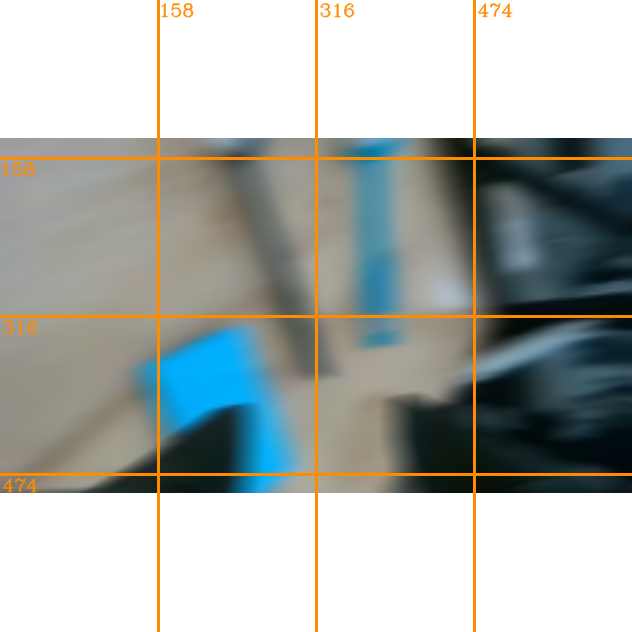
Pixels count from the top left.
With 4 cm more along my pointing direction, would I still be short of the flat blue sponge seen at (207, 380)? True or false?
true

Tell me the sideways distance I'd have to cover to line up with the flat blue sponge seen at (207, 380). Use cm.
left by 5.5 cm

